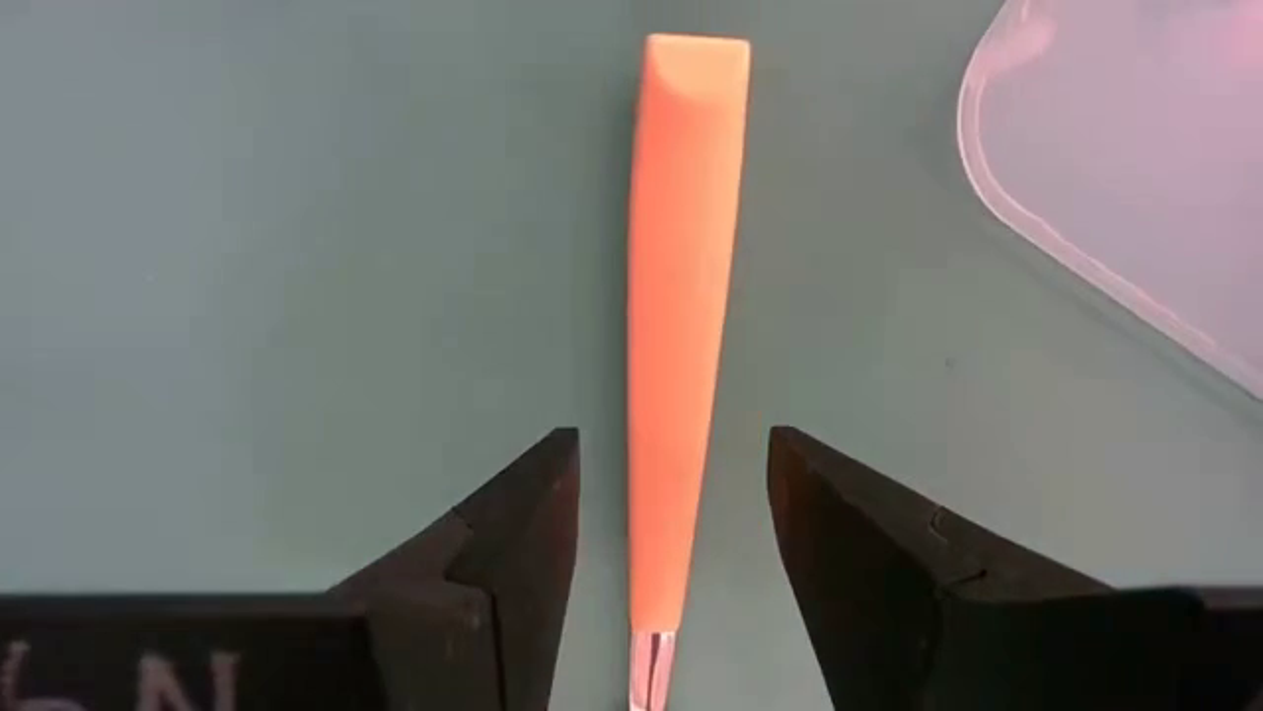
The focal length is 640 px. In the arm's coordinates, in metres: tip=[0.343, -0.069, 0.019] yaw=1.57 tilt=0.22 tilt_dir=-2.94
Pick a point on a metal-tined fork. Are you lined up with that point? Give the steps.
Metal-tined fork: at (679, 297)
Where the gripper would land: (684, 429)
Gap right in the image: about -0.001 m
Gap up in the image: about 0.027 m
Image right, in the arm's axes = (cos(yaw), sin(yaw)) = (cos(1.57), sin(1.57)) = (0.001, 1.000)
Image up, in the arm's axes = (-sin(yaw), cos(yaw)) = (-1.000, 0.001)
Move = gap right * image right + gap up * image up = -0.001 * (0.001, 1.000) + 0.027 * (-1.000, 0.001) = (-0.027, -0.001) m
Target = tip + move = (0.343, -0.069) + (-0.027, -0.001) = (0.316, -0.070) m
Length of the move = sqrt((-0.027)^2 + (-0.001)^2) = 0.027 m
Lined up (within 0.02 m)? 0.027 >= 0.02, so no
